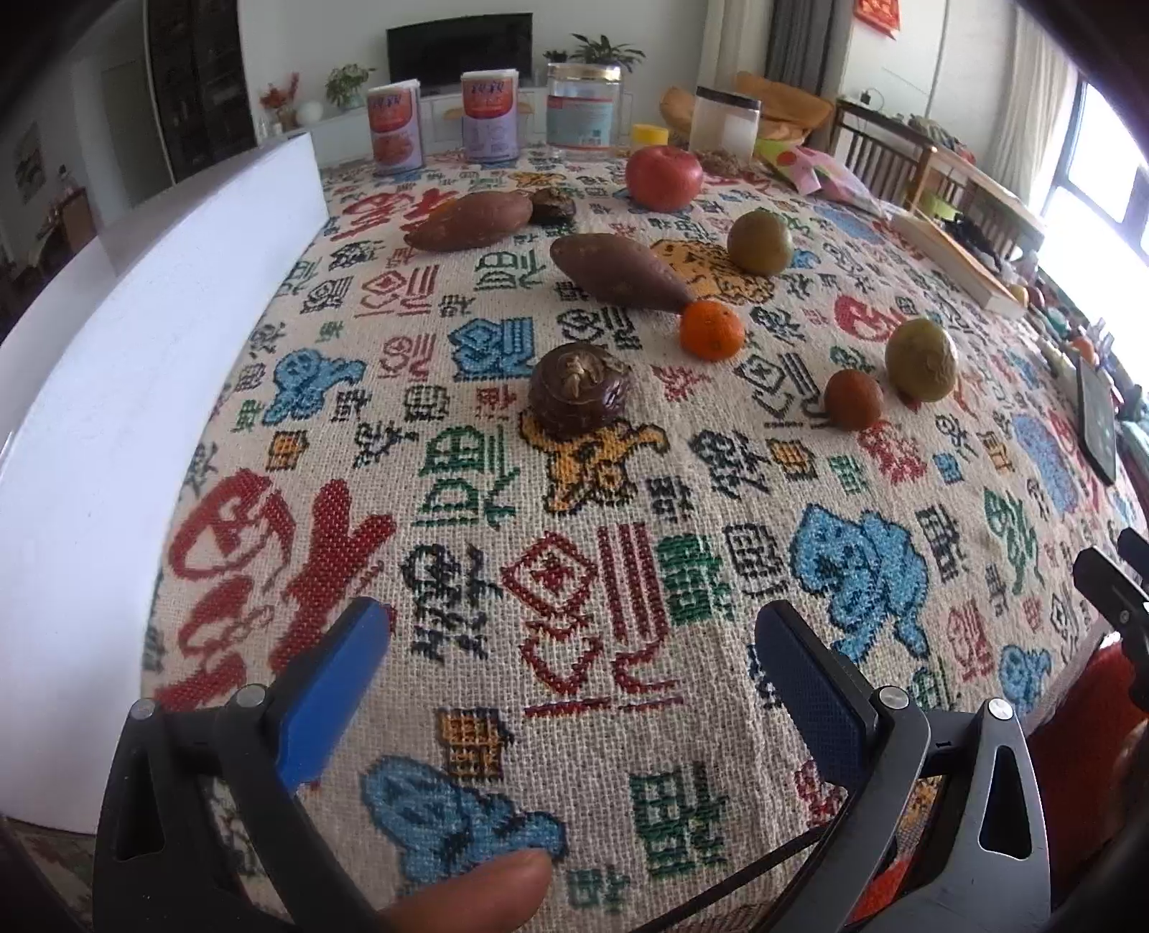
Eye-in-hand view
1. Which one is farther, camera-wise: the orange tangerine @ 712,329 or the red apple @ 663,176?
red apple
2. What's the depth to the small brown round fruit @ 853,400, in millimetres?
178
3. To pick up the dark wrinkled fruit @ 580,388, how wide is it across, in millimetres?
43
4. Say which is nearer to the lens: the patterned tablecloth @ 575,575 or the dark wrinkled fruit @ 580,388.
patterned tablecloth
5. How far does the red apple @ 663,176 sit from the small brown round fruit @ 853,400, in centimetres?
24.9
